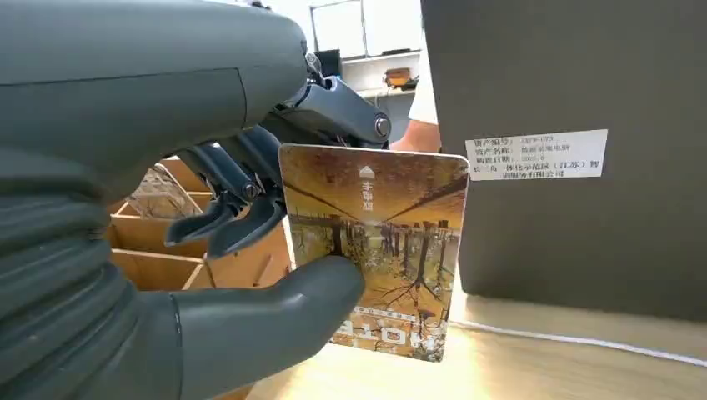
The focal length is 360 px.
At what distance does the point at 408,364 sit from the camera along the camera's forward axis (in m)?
0.237

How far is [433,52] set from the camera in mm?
163

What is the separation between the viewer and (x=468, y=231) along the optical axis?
0.770ft

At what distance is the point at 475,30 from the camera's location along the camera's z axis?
6.00 inches

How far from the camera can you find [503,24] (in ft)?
0.486

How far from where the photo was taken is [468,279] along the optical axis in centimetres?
27.2
